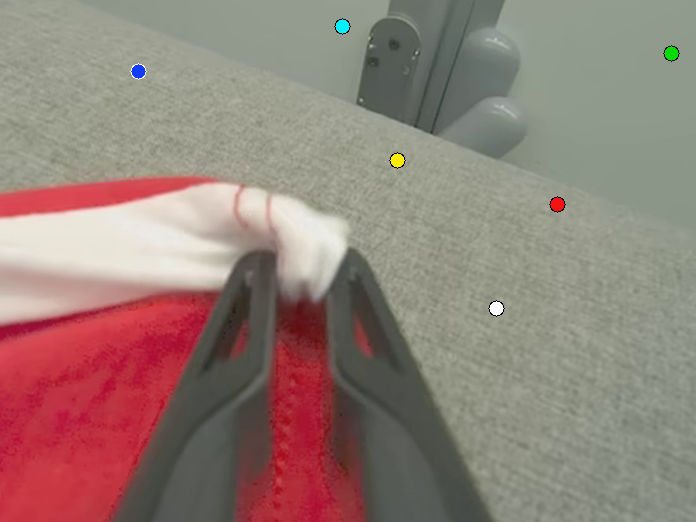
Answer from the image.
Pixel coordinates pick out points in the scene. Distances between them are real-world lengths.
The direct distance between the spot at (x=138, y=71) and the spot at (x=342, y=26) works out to 30 cm.
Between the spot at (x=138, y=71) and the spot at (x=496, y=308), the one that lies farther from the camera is the spot at (x=138, y=71).
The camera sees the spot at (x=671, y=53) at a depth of 40 cm.
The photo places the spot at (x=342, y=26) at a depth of 46 cm.
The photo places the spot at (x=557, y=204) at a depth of 18 cm.
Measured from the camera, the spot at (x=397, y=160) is 18 cm away.
